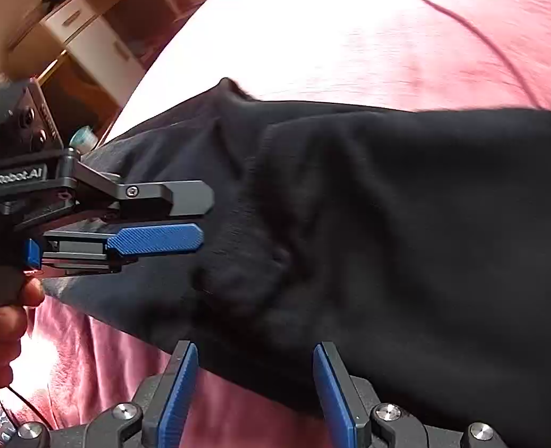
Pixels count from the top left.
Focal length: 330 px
- The point at (13, 70) or the point at (34, 320), which one's closer?
- The point at (34, 320)
- Checking: how far is the point at (84, 114) from my camera right now (centimeters)?
- 136.6 centimeters
- How far is the point at (370, 255) located from the point at (264, 359) (centimeters)?
- 7.0 centimeters
- If you measured from the camera, would the point at (370, 255) or the point at (406, 78) be closer?
- The point at (370, 255)
- What distance is there between the point at (53, 396) and the point at (34, 320) (centimeters)?
- 10.2 centimeters
- Which is closer to the camera if you compare the point at (53, 396) and the point at (264, 359)?
- The point at (264, 359)
- What is the true 3D distance from the point at (13, 70) to the point at (406, 78) (centimeters)?
- 189.2 centimeters
